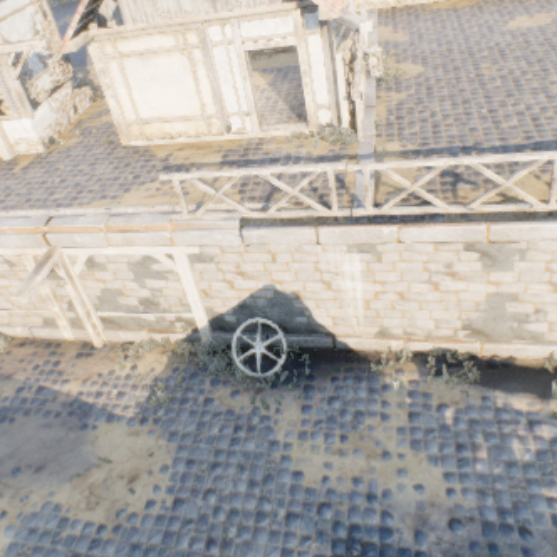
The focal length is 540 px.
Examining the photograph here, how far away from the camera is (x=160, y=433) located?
11.2 meters

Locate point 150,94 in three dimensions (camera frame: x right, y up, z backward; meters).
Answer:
(-3.13, 4.49, -12.35)

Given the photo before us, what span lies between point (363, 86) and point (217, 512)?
381 inches

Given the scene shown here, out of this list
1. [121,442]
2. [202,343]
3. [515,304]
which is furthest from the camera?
[202,343]

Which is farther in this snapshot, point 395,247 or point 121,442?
point 121,442

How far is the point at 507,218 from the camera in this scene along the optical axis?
9.19 m

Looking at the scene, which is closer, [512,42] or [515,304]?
[515,304]

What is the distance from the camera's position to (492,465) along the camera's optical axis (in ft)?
32.3

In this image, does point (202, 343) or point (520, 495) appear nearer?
point (520, 495)

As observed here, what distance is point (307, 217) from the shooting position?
1007 cm

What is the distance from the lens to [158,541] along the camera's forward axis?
977cm

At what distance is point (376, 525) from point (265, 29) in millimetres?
9406

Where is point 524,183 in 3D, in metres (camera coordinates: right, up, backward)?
(4.41, 1.77, -9.80)

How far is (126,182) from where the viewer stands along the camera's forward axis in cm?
1212

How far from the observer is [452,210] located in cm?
927

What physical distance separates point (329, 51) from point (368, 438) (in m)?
7.69

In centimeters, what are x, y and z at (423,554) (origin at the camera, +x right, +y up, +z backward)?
(213, -398, -908)

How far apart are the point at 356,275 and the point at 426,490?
3.66 meters

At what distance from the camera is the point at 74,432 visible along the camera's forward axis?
11.5 meters

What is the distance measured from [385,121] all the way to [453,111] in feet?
5.11

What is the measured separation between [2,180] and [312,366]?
8996 millimetres

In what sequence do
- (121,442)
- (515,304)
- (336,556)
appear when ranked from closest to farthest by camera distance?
(336,556) → (515,304) → (121,442)

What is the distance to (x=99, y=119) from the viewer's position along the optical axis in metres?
15.1
